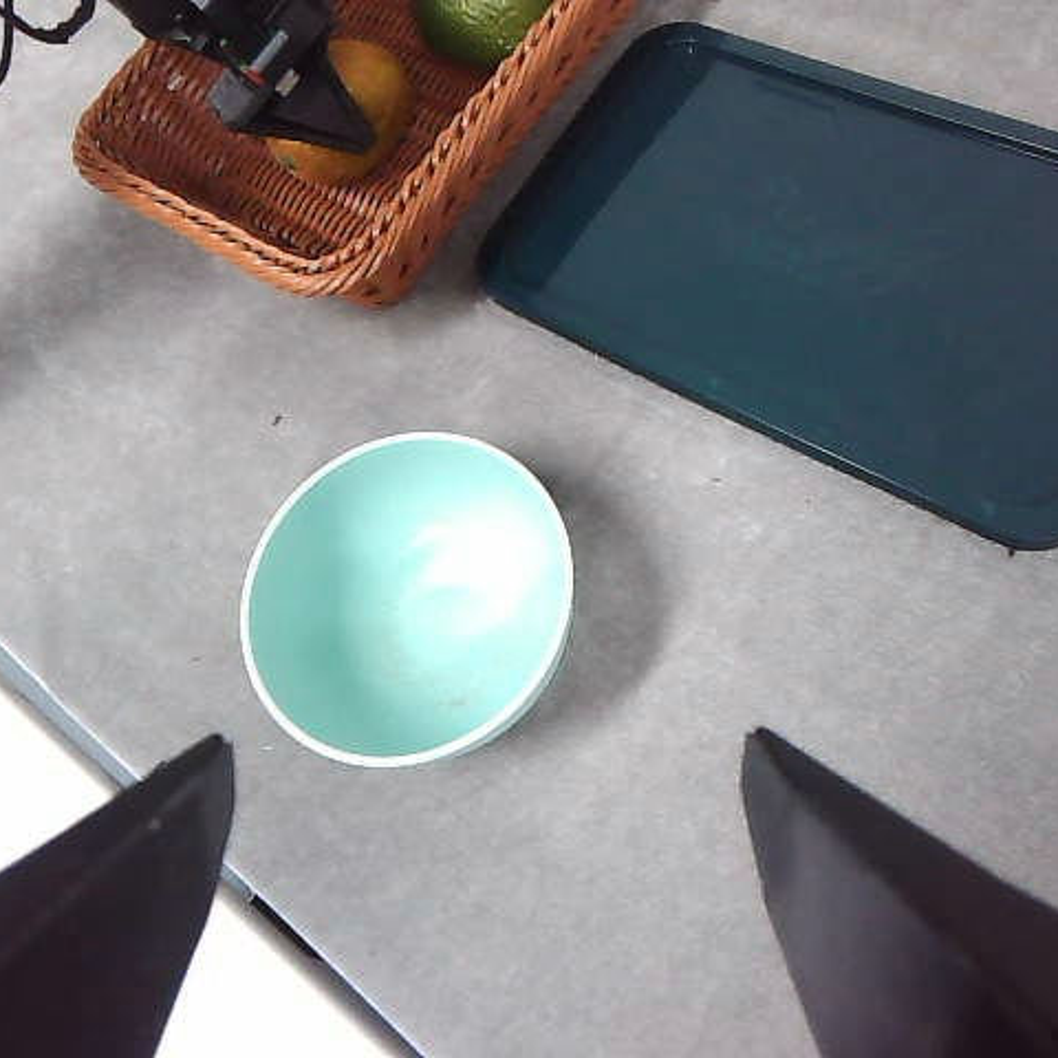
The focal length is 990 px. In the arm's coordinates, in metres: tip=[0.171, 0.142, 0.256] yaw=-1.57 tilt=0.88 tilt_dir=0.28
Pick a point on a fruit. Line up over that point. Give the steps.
Fruit: pixel (373, 76)
Going straight down, the gripper lands at: (709, 930)
Error right in the picture ≈ -0.110 m
Error up in the picture ≈ 0.355 m
Picture right, in the arm's axes = (cos(yaw), sin(yaw)) = (cos(-1.57), sin(-1.57)) = (0.001, -1.000)
Picture up, in the arm's axes = (-sin(yaw), cos(yaw)) = (1.000, 0.001)
Move = error right × picture right + error up × picture up = -0.110 × (0.001, -1.000) + 0.355 × (1.000, 0.001) = (0.355, 0.110) m
Target = tip + move = (0.171, 0.142) + (0.355, 0.110) = (0.526, 0.252) m
Distance to move = √(0.355² + 0.110²) = 0.372 m
Lined up before moving (within 0.02 m)? 0.372 ≥ 0.02, so no
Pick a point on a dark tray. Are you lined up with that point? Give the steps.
Dark tray: pixel (913, 285)
Going straight down, the gripper lands at: (709, 930)
Error right in the picture ≈ 0.099 m
Error up in the picture ≈ 0.230 m
Picture right, in the arm's axes = (cos(yaw), sin(yaw)) = (cos(-1.57), sin(-1.57)) = (0.001, -1.000)
Picture up, in the arm's axes = (-sin(yaw), cos(yaw)) = (1.000, 0.001)
Move = error right × picture right + error up × picture up = 0.099 × (0.001, -1.000) + 0.230 × (1.000, 0.001) = (0.230, -0.099) m
Target = tip + move = (0.171, 0.142) + (0.230, -0.099) = (0.401, 0.043) m
Distance to move = √(0.230² + (-0.099)²) = 0.250 m
Lined up (within 0.02 m)? 0.250 ≥ 0.02, so no
